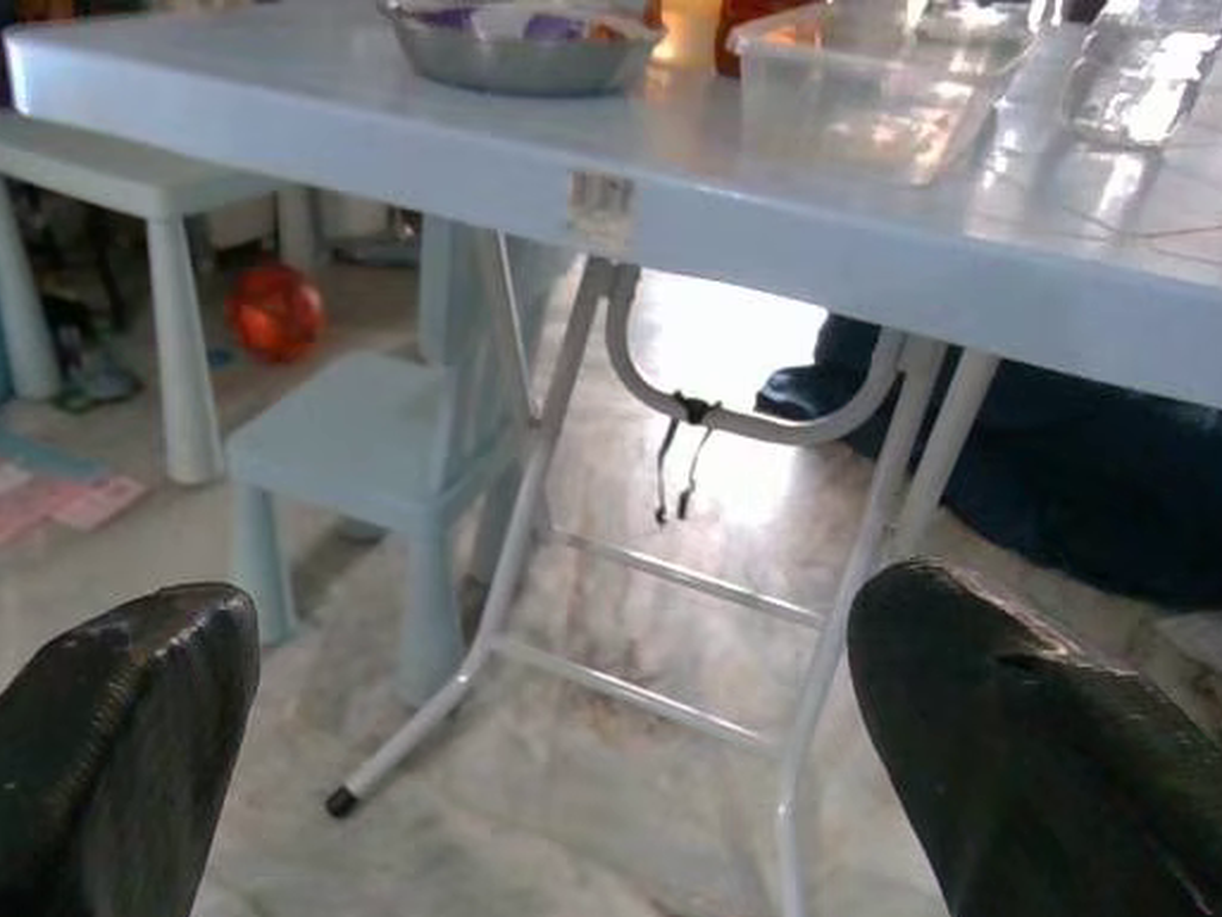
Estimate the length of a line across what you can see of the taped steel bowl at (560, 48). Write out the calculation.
Real size ≈ 13.6 cm
Edges: (399, 41), (649, 53)
Apparent size = √((649 − 399)² + (53 − 41)²) = 250 px
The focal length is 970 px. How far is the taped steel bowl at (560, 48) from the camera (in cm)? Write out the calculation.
Depth = focal length × real size ÷ apparent size = 970 × 13.6 ÷ 250 = 52.8 cm
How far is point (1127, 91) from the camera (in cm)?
52.6
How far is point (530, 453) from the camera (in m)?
1.057
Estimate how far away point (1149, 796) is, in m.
0.061
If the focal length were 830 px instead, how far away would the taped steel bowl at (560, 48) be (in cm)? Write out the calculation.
Depth = focal length × real size ÷ apparent size = 830 × 13.6 ÷ 250 = 45.2 cm
